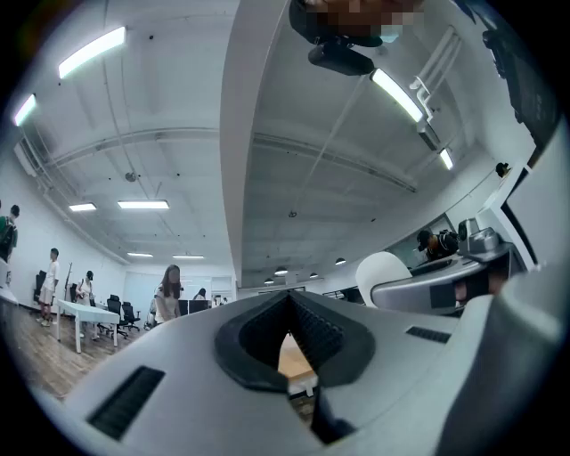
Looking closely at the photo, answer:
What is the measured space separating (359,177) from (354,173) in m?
0.260

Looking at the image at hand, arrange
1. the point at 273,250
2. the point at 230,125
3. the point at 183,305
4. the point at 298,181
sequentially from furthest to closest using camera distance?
the point at 273,250 > the point at 298,181 > the point at 183,305 > the point at 230,125

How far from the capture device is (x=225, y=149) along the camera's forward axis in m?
0.851

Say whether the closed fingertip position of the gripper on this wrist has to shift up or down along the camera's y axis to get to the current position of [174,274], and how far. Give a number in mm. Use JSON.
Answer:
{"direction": "down", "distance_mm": 521}

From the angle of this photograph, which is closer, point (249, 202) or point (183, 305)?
point (183, 305)

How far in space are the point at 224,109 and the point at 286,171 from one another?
2164 millimetres

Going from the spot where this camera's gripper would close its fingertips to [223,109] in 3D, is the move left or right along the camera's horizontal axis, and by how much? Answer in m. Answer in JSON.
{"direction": "left", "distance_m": 0.379}

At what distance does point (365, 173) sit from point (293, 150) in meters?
1.869

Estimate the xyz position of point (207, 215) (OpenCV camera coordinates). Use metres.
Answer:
(-2.236, -0.314, 3.562)

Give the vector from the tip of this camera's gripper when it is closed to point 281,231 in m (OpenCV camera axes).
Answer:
(-0.137, 0.099, 4.649)

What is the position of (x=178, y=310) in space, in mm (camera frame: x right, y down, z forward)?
(-1317, 1032, 1238)

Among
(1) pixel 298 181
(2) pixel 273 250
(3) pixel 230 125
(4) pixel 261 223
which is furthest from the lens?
(2) pixel 273 250

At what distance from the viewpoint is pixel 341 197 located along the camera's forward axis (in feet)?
12.005

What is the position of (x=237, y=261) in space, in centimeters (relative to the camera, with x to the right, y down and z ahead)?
(-117.9, 84.9, 313.6)

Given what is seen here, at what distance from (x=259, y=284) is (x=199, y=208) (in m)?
5.286

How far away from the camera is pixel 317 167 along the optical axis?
272.4 cm

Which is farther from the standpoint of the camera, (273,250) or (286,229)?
(273,250)

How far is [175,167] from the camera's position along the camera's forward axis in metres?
2.106

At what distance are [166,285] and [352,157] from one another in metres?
3.665

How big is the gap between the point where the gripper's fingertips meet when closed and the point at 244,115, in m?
0.982

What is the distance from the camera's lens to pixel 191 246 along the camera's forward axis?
4.896m

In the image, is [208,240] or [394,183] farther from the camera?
[208,240]

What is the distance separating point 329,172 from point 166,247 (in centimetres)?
648.6

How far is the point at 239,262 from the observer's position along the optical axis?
3.249 m

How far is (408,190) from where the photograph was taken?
140.18 inches

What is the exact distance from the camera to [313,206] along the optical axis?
3.844 m

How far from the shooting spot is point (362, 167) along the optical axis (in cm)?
266.7
